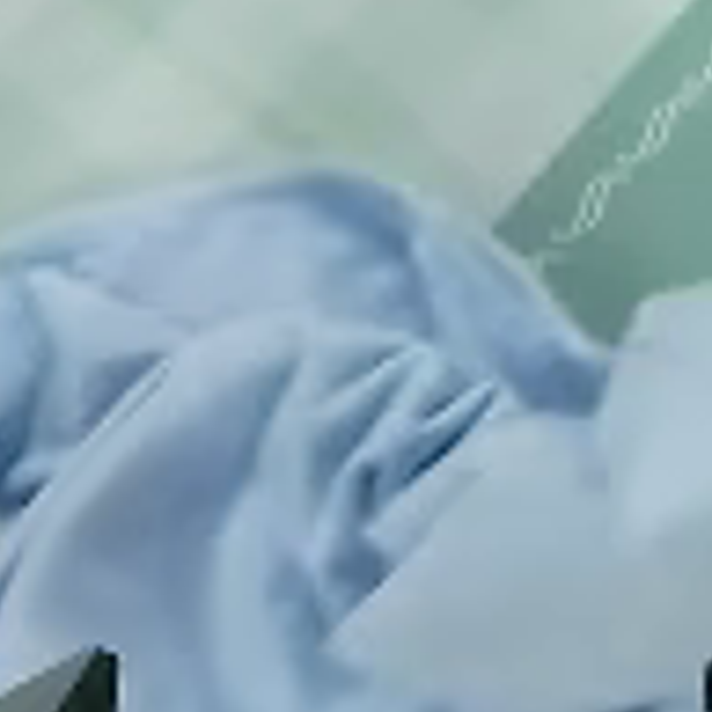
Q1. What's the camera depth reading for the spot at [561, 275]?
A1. About 0.533 m.

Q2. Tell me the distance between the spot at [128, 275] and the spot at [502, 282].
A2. About 0.110 m.

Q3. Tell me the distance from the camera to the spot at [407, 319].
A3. About 0.521 m.

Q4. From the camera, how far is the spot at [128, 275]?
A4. About 0.525 m.

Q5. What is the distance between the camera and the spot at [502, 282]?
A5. About 0.520 m.

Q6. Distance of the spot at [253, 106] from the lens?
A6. About 0.540 m.

